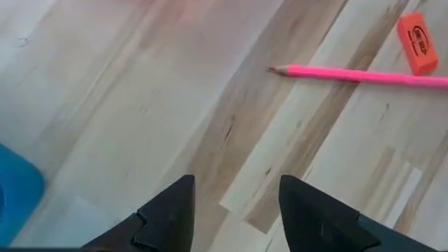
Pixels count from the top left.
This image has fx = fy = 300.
(1) For my lab report, what is the width of the orange-pink eraser?
Solution: 2.4 centimetres
(2) Estimate the actual length of the orange-pink eraser.
Solution: 5.3 centimetres
(3) What's the distance between the pink pencil at (x=370, y=77) and the orange-pink eraser at (x=417, y=43)?
Solution: 5.2 centimetres
